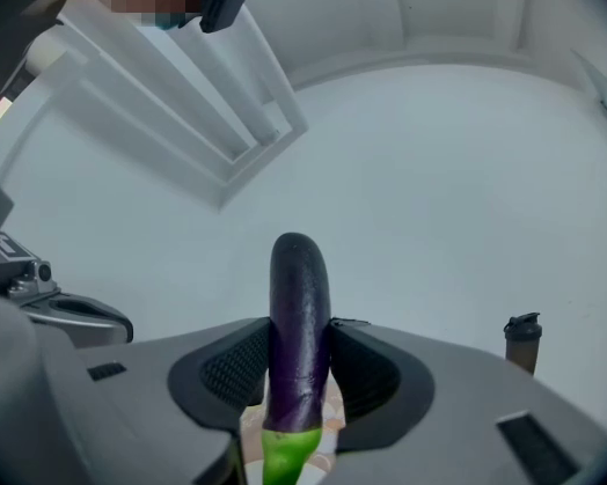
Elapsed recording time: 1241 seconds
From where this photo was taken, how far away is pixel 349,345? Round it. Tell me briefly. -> 9 centimeters from the camera.
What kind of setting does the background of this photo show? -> It is an indoor space with plain, pale walls and ceiling.
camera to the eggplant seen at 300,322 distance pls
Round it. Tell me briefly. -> It's roughly 10 centimeters from the lens.
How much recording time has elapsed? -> 1241 seconds
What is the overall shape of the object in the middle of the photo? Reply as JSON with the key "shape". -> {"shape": "long with a rounded end"}
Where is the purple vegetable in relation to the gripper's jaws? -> It is between the two dark jaws of the gripper.
